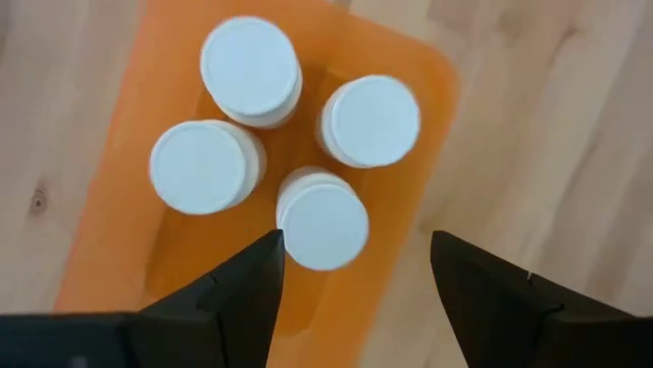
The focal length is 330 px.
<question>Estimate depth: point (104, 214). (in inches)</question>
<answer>8.1 in</answer>
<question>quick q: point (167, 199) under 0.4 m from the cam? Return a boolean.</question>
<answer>true</answer>
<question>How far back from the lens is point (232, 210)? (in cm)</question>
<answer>21.7 cm</answer>
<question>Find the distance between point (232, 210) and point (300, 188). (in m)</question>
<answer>0.094 m</answer>
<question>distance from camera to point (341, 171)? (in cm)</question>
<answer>22.2 cm</answer>
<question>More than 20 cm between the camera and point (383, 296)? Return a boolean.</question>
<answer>true</answer>
